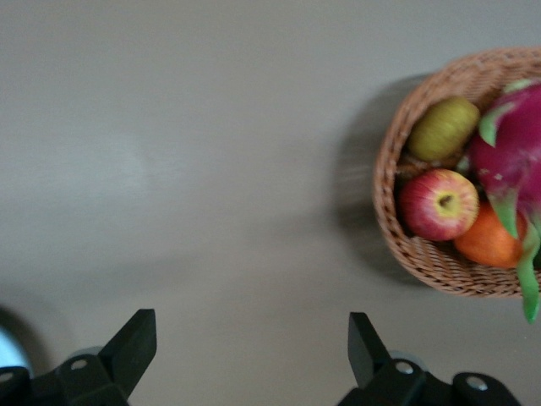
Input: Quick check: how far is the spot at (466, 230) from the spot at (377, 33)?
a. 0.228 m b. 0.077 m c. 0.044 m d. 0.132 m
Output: a
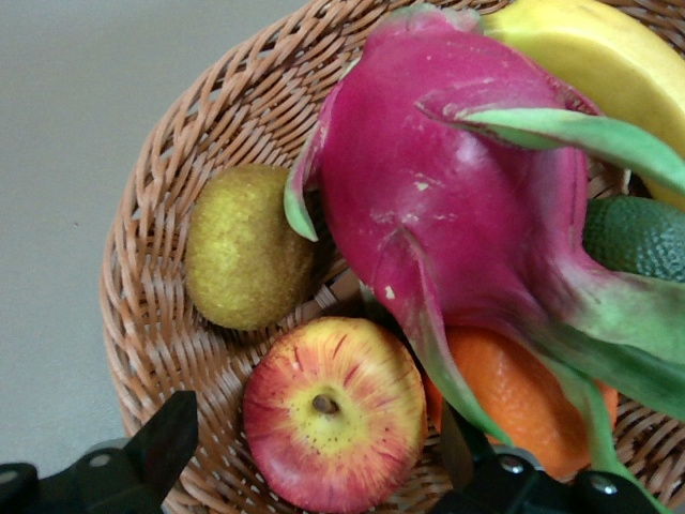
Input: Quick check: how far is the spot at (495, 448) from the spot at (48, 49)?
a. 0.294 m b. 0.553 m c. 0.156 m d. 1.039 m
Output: a
